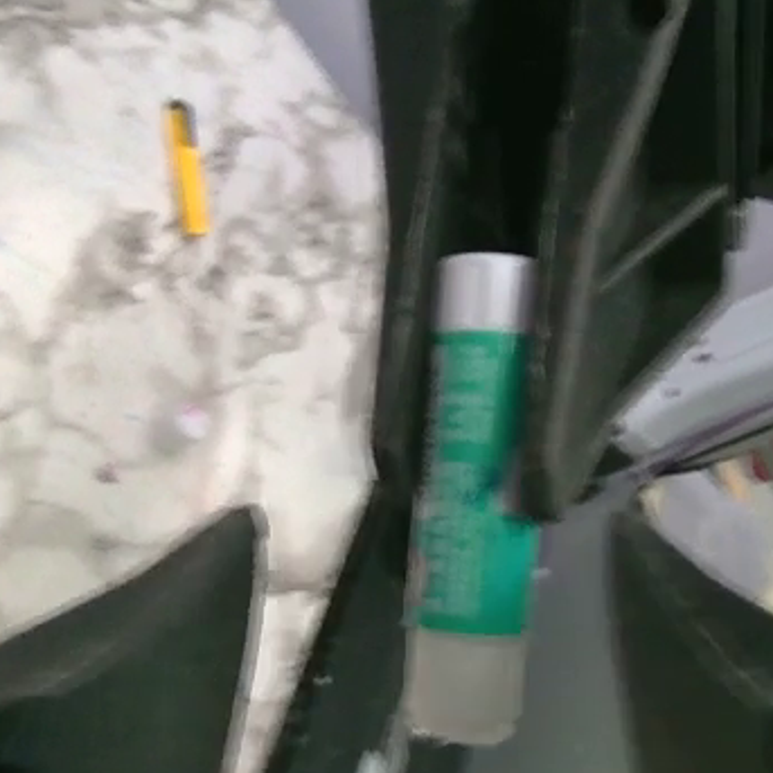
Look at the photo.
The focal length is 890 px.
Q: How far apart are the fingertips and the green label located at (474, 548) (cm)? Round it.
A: 2 centimetres
